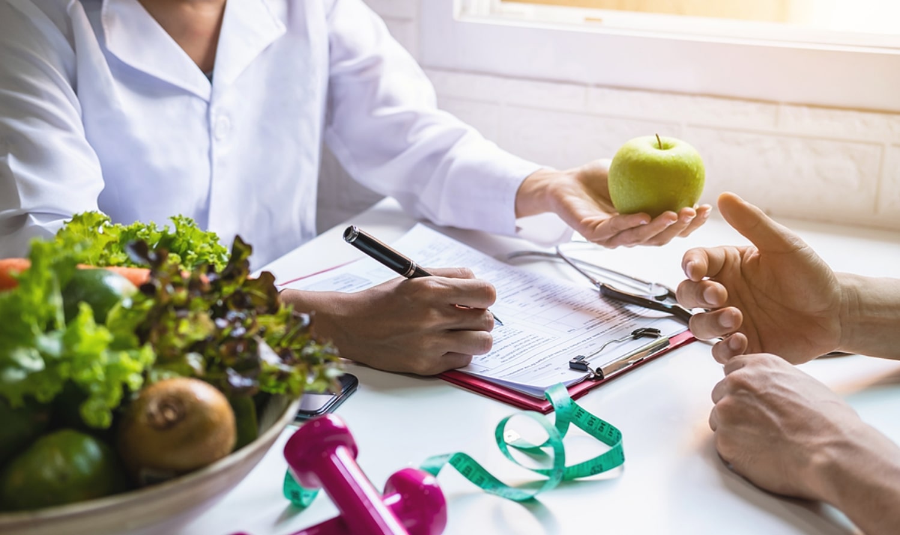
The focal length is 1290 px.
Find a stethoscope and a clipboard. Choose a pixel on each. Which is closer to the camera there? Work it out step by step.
Stethoscope: at (611, 292), depth ~ 108.4 cm
Clipboard: at (544, 403), depth ~ 90.2 cm
Depths: 90.2 < 108.4
Answer: clipboard
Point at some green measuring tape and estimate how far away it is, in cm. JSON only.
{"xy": [526, 446], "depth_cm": 85.3}
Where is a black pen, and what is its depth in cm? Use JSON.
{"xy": [387, 256], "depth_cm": 96.8}
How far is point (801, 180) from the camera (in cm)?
137.0
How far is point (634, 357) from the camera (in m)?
0.969
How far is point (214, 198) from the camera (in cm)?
121.9
